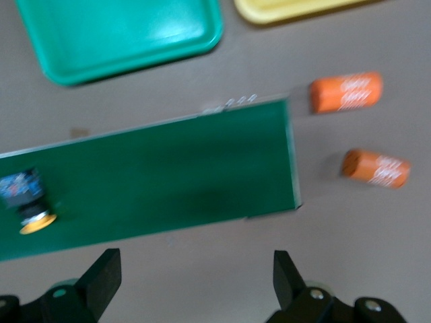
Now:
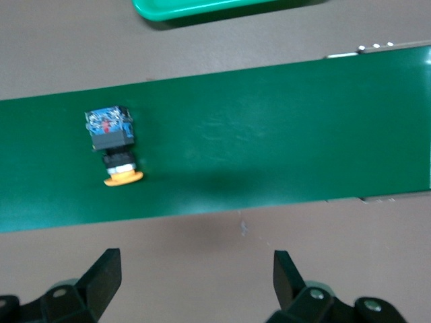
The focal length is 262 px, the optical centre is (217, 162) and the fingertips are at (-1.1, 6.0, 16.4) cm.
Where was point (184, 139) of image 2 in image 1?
[85, 187]
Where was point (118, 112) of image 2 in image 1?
[23, 176]
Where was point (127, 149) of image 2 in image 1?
[39, 201]
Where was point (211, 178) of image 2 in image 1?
[113, 214]
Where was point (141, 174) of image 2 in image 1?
[54, 217]
